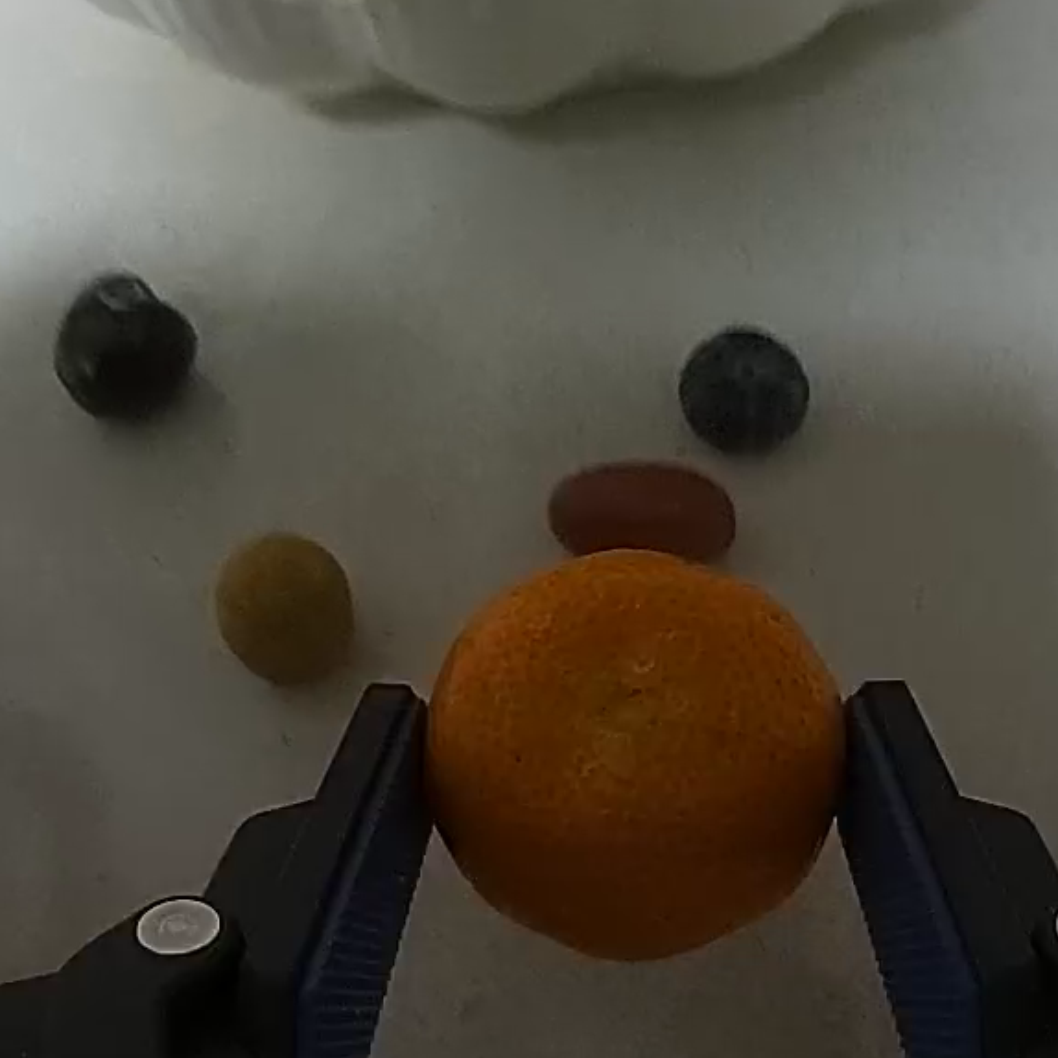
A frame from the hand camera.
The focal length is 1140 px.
[request] Should I tell a person facing the camera to turn to their left from the orange at (633, 754) to find the small dark fruit at (120, 347)?
[reply] no
[request] If x increases rightward in the image, is the image x of the small dark fruit at (120, 347) minus the image x of the orange at (633, 754) negative or positive?
[reply] negative
